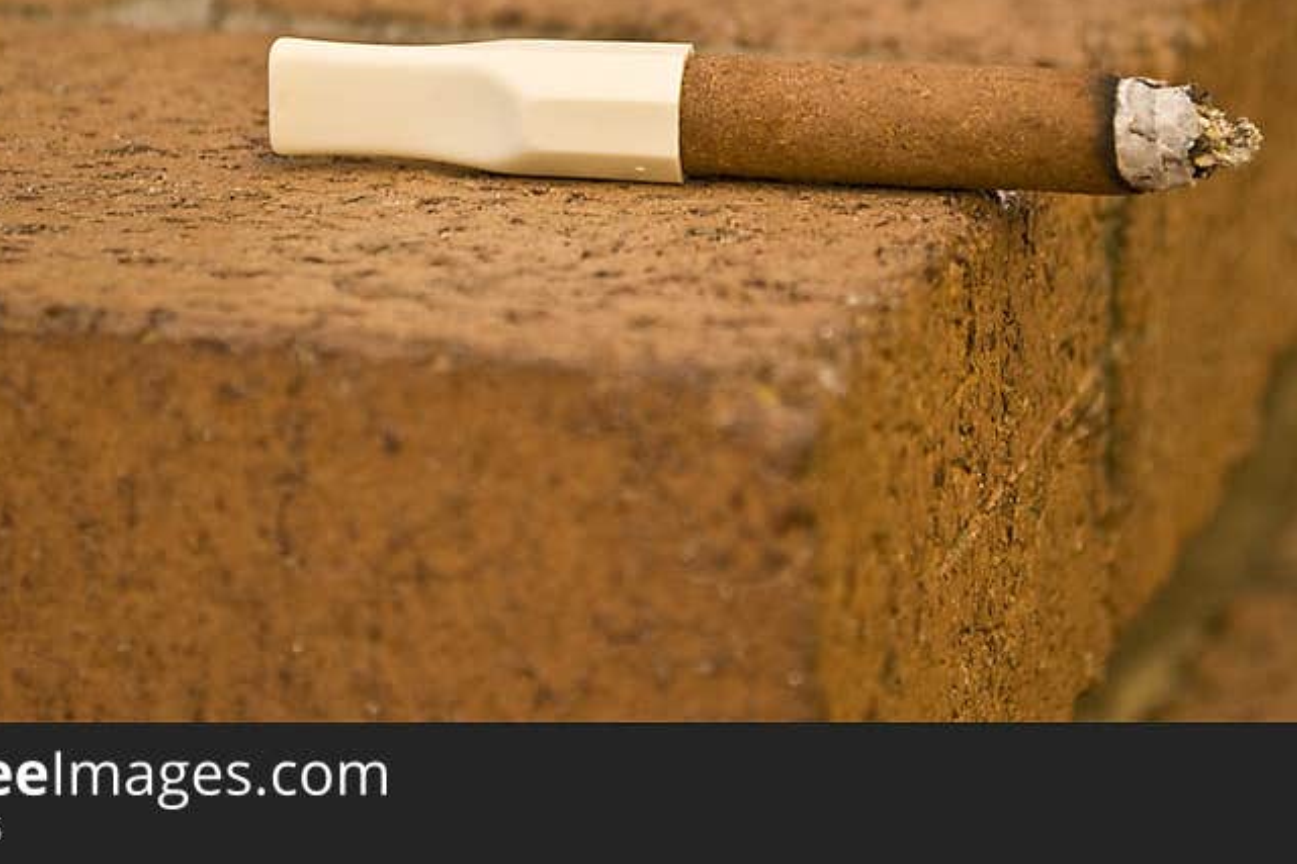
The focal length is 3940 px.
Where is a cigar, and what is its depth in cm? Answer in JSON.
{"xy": [747, 120], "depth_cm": 30.7}
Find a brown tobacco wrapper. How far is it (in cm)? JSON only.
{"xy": [901, 124], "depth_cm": 30.4}
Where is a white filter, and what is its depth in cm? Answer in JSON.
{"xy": [486, 104], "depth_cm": 31.3}
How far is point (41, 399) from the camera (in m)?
0.288
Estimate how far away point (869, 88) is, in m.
0.306
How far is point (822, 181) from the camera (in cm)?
31.1
